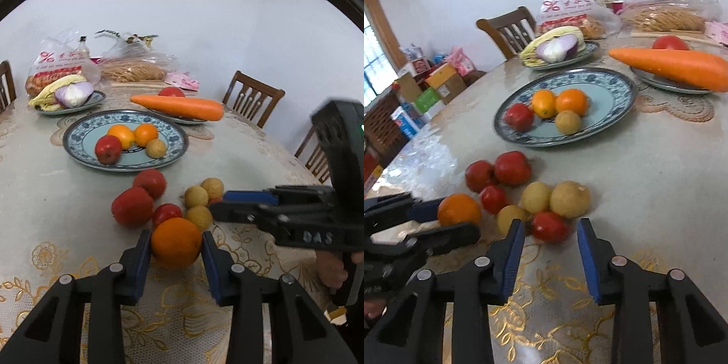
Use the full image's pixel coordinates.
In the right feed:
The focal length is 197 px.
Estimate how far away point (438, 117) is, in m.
0.399
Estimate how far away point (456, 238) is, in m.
0.116
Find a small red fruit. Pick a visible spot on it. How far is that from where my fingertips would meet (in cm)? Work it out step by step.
Where the fingertips would meet: pixel (553, 228), depth ~ 12.9 cm
Small red fruit: pixel (552, 226), depth ~ 12.0 cm
Forward = object depth - fingertip depth = 12.0 - 12.9 = -0.9 cm
Right of the fingertips ~ -0.1 cm
Down from the fingertips ~ -0.4 cm
Straight-line distance = sqrt(forward**2 + right**2 + down**2) = sqrt((-0.9)**2 + (-0.1)**2 + (-0.4)**2) = 1.0 cm
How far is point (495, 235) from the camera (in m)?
0.147
